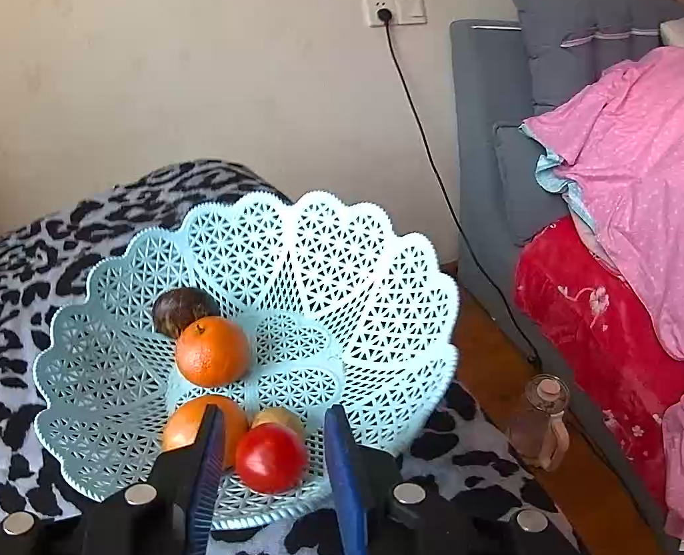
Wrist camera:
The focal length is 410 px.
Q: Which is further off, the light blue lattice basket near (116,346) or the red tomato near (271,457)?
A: Farther: the light blue lattice basket
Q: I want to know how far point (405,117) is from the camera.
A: It's roughly 1096 millimeters from the lens.
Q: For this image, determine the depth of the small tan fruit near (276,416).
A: Roughly 176 millimeters from the viewpoint.
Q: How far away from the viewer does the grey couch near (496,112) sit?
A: It's about 1024 millimeters away.
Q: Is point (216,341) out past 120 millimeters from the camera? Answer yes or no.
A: Yes
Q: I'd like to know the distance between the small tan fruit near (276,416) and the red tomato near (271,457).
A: Best guess: 27 millimeters.
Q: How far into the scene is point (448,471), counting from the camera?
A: Somewhere near 168 millimeters.
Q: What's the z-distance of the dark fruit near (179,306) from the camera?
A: Somewhere near 217 millimeters.
